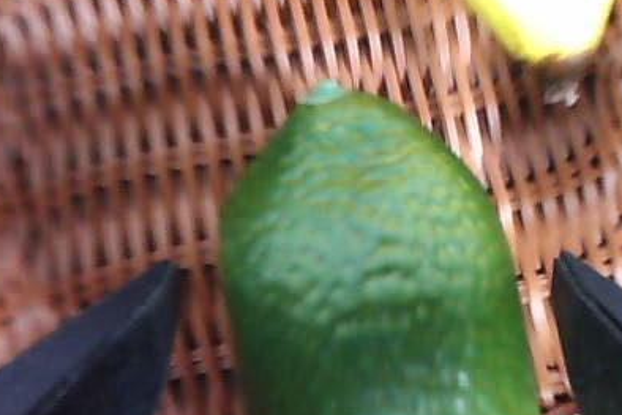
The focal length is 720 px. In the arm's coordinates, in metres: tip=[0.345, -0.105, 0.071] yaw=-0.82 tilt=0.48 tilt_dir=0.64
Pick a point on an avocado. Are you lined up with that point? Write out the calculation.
Avocado: at (373, 311)
Spot straight below the gripper: (374, 277)
Gap right in the image ≈ -0.001 m
Gap up in the image ≈ -0.003 m
Image right, in the arm's axes = (cos(yaw), sin(yaw)) = (cos(-0.82), sin(-0.82)) = (0.682, -0.731)
Image up, in the arm's axes = (-sin(yaw), cos(yaw)) = (0.731, 0.682)
Move = gap right * image right + gap up * image up = -0.001 * (0.682, -0.731) + (-0.003) * (0.731, 0.682) = (-0.003, -0.001) m
Goal = tip + move = (0.345, -0.105) + (-0.003, -0.001) = (0.342, -0.106) m
Length of the move = sqrt((-0.003)^2 + (-0.001)^2) = 0.003 m
Lined up (within 0.02 m)? 0.003 < 0.02, so yes
